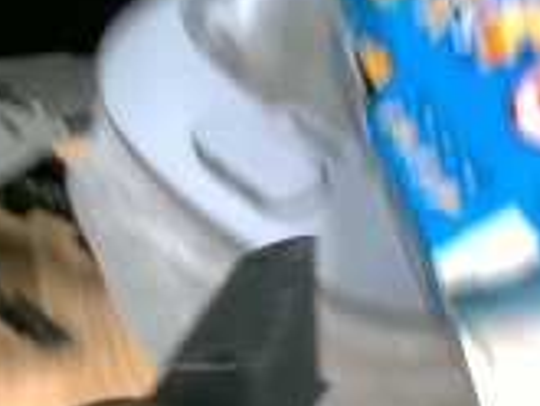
Operator: Quick one: the surface at (256, 178) nearer the lens than the surface at (57, 21)? (yes/no)
Robot: Yes.
Operator: quick check: the surface at (263, 93) or the surface at (243, 106) closer to cam? Use a full sentence.
Robot: In this photo, of the surface at (263, 93) and the surface at (243, 106), the one closer to the camera is the surface at (243, 106).
Operator: Give me the direct distance from the surface at (139, 201) to the surface at (57, 21). Measure in millimeters. Roughly is fine. Use a full sentence.
Robot: As the crow flies, the surface at (139, 201) to the surface at (57, 21) is 1311 mm.
Operator: Can you tell how far the surface at (139, 201) is from the camera (millimeters)? Roughly is fine. Use a full sentence.
Robot: Seen from the camera, the surface at (139, 201) lies at a depth of 220 mm.
